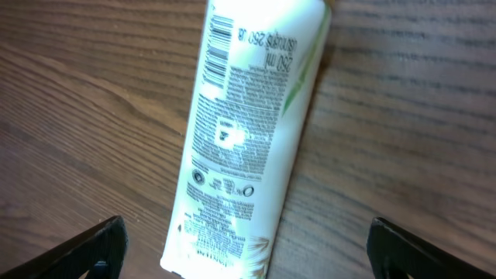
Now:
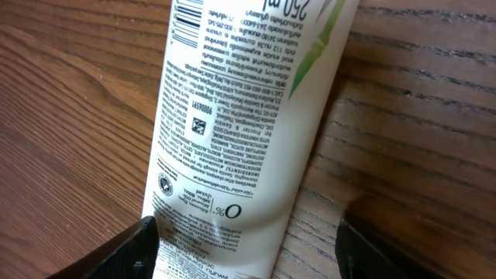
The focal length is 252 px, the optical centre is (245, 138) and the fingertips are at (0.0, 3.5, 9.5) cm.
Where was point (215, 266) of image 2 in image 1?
[236, 232]
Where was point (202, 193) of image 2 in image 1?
[226, 181]
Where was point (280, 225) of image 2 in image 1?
[280, 200]
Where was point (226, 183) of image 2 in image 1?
[244, 173]
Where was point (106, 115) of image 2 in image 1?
[133, 127]
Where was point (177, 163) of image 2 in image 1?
[208, 162]
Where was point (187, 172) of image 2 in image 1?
[216, 167]
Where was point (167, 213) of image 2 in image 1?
[200, 197]
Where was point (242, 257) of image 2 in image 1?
[255, 224]
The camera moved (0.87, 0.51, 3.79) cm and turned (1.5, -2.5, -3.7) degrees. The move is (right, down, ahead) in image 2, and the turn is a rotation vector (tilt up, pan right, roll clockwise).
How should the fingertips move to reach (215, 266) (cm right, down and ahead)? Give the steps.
Match in image 1: (236, 232)
Lens distortion: small
Without the rotation = (236, 232) rotated by (-1.5, 2.5, 3.7) degrees = (241, 239)
Parallax in y = 239 - 266 = -27 px
Pixels from centre = 239 - 138 = 101 px
Depth = (focal length * move down - pixels from centre * move ahead) / parallax = (252 * 0.51 - 101 * 3.79) / (-27) = (128.52 - 382.79) / (-27) = -254.27 / (-27) = 9.4 cm
Right of the camera = (x - centre x) * depth / focal length = (215 - 245) * 9.4 / 252 = -1.1 cm
Down from the camera = (y - centre y) * depth / focal length = (266 - 138) * 9.4 / 252 = 4.8 cm
Offset = (right, down, depth) - fingertips = (-1.1, 4.8, 9.4) - (0.0, 3.5, 9.5) = (-1.1, 1.3, -0.1) cm
Would closing now pinch that exact spot? maybe
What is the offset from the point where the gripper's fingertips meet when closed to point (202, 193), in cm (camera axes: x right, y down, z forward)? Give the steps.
Match in image 1: (226, 181)
Lens distortion: small
Without the rotation = (226, 181) rotated by (-1.5, 2.5, 3.7) degrees = (234, 187)
Parallax in x = 234 - 202 = 32 px
Pixels from centre = 234 - 245 = -11 px
Depth = (focal length * move right - pixels from centre * move ahead) / parallax = (252 * 0.87 - (-11) * 3.79) / 32 = (219.24 - (-41.69)) / 32 = 260.93 / 32 = 8.2 cm
Right of the camera = (x - centre x) * depth / focal length = (202 - 245) * 8.2 / 252 = -1.4 cm
Down from the camera = (y - centre y) * depth / focal length = (193 - 138) * 8.2 / 252 = 1.8 cm
Offset = (right, down, depth) - fingertips = (-1.4, 1.8, 8.2) - (0.0, 3.5, 9.5) = (-1.4, -1.7, -1.3) cm
Would closing now pinch that exact spot? no
